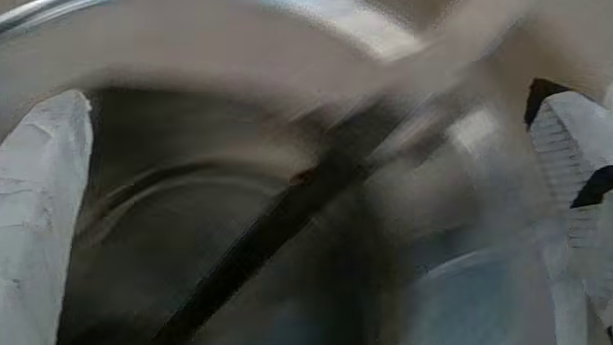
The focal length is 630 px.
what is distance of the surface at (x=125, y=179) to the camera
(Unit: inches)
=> Roughly 8.3 in.
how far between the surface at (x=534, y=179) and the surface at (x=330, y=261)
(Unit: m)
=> Close to 0.079 m.
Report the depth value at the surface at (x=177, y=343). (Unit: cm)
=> About 20.2 cm.
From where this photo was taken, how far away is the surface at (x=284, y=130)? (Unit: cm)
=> About 22.0 cm from the camera.
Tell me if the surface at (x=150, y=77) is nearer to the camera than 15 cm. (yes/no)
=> No
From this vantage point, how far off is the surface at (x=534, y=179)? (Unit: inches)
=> Close to 9.0 in.
